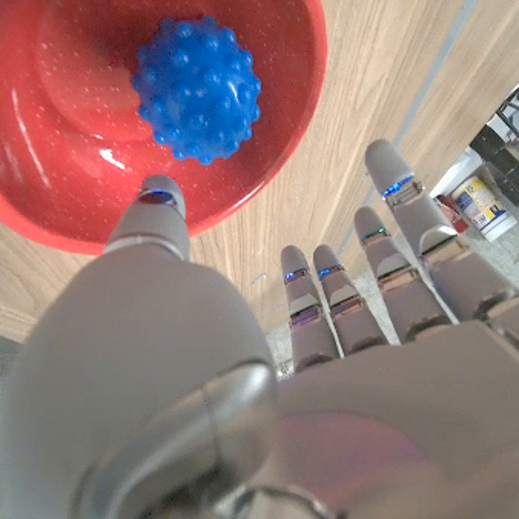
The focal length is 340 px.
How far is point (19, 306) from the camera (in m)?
0.275
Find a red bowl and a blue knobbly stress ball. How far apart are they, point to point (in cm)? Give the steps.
Red bowl: pixel (20, 181), depth ≈ 15.0 cm
Blue knobbly stress ball: pixel (195, 88), depth ≈ 13.7 cm
Difference across the image ≈ 8.7 cm
Depth difference = 15.0 - 13.7 = 1.3 cm
Total distance = √(difference across the image² + depth difference²) = √(8.7² + 1.3²) = 8.8 cm
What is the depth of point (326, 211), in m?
0.499
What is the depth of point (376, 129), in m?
0.387
